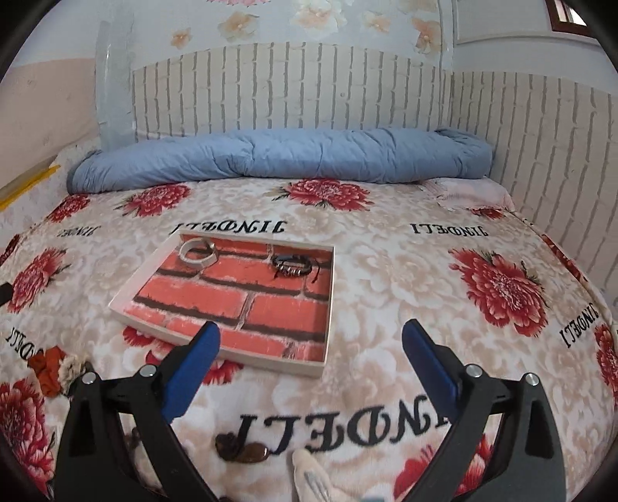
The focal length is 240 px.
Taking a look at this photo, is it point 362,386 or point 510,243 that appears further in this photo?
point 510,243

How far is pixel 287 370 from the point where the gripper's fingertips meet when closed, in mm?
163

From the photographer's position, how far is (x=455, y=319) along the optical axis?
0.325 m

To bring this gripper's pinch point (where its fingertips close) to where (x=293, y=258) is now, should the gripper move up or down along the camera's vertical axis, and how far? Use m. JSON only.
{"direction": "up", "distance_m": 0.026}

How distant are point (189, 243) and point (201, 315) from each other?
0.165 m

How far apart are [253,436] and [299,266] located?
298 mm

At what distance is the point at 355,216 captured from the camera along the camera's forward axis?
59.6cm

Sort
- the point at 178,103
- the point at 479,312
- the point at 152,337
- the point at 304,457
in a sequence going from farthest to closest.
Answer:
1. the point at 178,103
2. the point at 479,312
3. the point at 152,337
4. the point at 304,457

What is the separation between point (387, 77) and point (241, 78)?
755 millimetres

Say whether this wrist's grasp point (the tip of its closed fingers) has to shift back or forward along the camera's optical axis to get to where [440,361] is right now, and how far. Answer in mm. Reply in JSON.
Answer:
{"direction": "back", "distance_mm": 54}

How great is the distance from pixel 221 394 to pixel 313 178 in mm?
745

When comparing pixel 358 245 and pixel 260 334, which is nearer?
pixel 260 334

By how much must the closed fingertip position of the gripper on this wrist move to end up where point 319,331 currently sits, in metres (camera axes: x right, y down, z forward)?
(0.012, 0.071, 0.185)

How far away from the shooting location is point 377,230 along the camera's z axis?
544 millimetres

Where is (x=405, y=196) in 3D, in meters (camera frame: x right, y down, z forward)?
(0.328, -0.195, 0.760)

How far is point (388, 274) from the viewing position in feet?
1.351

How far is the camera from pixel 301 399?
23.4 centimetres

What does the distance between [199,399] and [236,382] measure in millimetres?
52

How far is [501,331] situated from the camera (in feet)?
0.969

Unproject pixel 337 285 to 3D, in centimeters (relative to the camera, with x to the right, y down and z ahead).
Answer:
(4.6, 5.3, 38.9)

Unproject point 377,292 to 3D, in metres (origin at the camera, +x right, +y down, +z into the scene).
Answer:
(0.111, 0.063, 0.375)

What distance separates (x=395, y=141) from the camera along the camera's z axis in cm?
80.6

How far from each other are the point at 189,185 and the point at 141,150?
35.5cm

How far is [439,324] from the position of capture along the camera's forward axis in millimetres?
317

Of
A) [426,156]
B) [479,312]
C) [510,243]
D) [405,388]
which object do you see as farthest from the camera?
[426,156]

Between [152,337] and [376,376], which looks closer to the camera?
[376,376]

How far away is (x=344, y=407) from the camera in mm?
223
